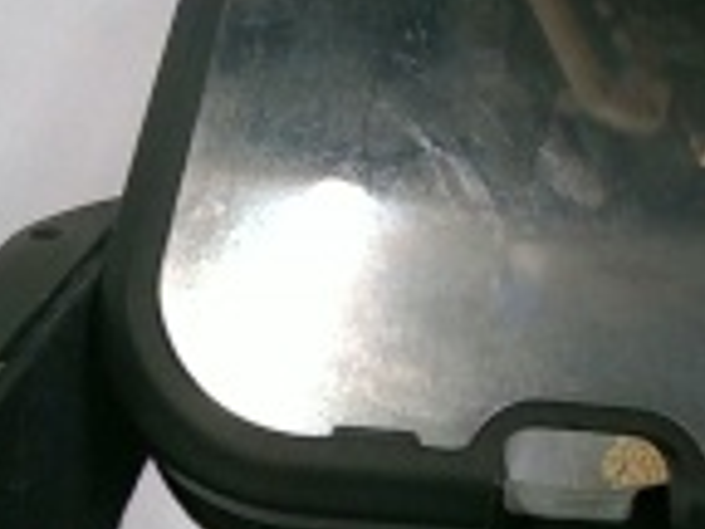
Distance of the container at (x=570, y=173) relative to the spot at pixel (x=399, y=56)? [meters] 0.018 meters
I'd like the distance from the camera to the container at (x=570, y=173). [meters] 0.084 meters
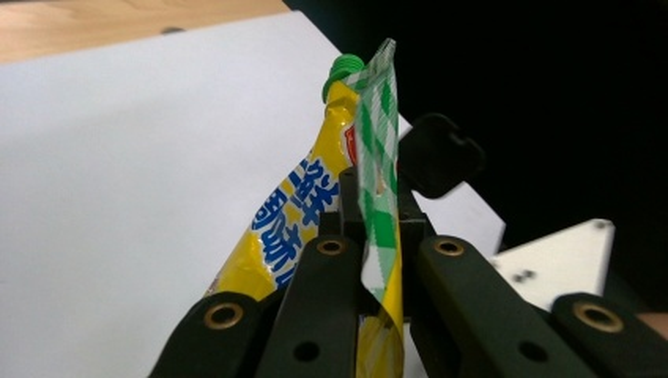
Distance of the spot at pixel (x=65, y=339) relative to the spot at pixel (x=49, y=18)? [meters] 0.322 meters
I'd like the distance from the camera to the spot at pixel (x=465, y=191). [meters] 0.564 meters
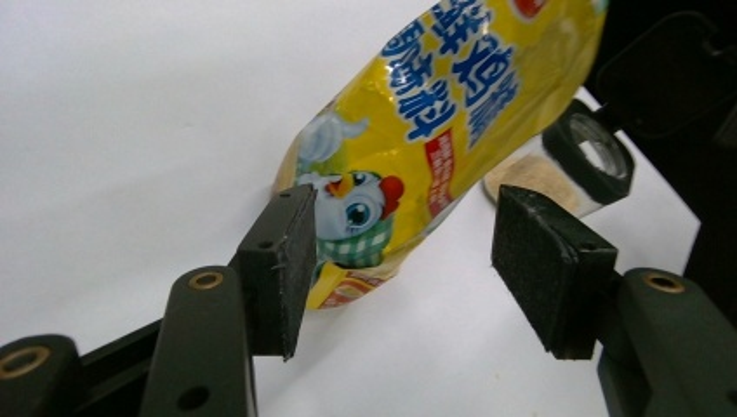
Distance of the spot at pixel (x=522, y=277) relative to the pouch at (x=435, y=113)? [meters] 0.074 meters
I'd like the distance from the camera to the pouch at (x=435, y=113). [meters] 0.142 meters
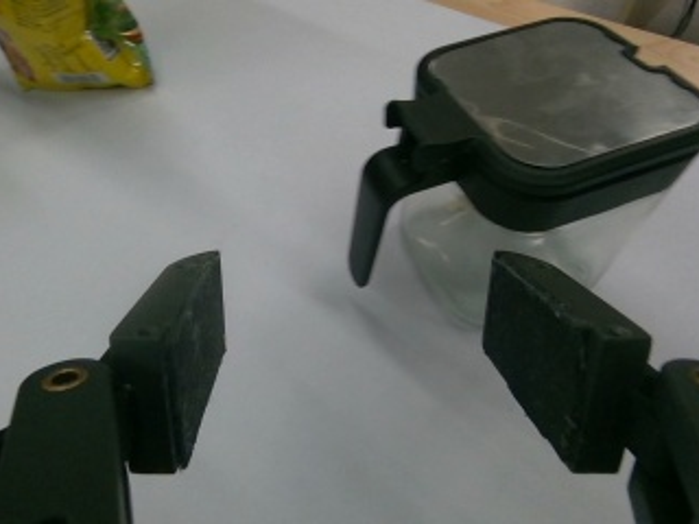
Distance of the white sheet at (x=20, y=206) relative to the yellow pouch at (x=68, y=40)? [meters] 0.100 meters
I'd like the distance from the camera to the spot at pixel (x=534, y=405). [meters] 0.086 meters
